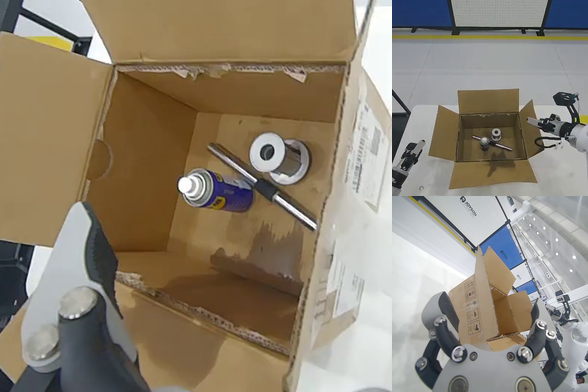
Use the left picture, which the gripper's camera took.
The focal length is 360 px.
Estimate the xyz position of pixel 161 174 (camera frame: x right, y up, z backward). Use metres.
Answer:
(-0.049, 0.024, -0.535)

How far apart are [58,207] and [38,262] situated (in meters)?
0.391

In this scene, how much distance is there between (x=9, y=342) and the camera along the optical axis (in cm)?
40.7

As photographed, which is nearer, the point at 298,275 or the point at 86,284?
the point at 86,284

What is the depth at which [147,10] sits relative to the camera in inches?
13.55

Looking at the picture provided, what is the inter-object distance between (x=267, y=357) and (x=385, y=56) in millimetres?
348

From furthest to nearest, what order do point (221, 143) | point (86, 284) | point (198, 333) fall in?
point (221, 143), point (198, 333), point (86, 284)

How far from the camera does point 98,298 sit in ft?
0.296

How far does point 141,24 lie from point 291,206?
259mm

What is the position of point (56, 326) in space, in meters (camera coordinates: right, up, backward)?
(-0.030, -0.030, -0.092)

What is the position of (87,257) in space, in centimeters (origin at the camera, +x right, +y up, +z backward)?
(-2.7, -1.7, -10.2)

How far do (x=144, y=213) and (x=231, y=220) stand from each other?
12.1 cm

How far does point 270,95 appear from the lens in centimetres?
37.9

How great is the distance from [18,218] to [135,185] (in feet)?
0.430

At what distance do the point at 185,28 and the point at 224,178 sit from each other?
179mm

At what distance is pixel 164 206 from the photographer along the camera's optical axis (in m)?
0.550

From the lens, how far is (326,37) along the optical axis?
0.251 m

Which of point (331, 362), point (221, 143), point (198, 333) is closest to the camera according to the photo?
point (198, 333)

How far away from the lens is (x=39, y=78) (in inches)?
17.24

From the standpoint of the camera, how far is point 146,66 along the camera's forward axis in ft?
1.342

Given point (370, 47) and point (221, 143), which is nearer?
point (370, 47)

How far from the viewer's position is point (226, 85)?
1.297ft

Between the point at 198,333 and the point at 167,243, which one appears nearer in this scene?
the point at 198,333
